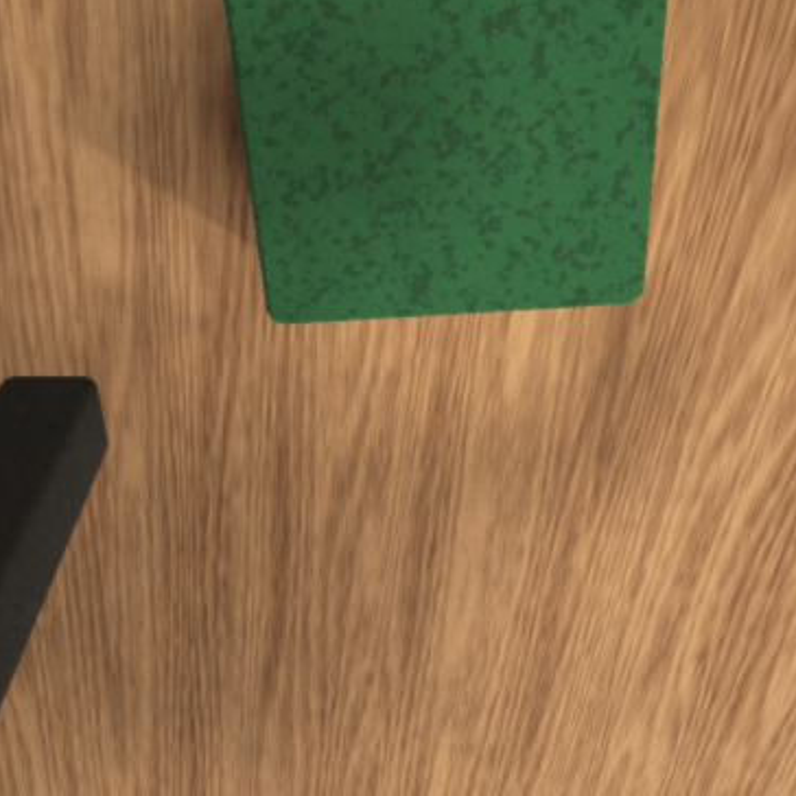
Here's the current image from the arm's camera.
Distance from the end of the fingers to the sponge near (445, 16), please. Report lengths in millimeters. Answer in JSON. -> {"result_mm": 69}
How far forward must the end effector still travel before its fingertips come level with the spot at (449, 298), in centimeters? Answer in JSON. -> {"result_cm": 5.8}
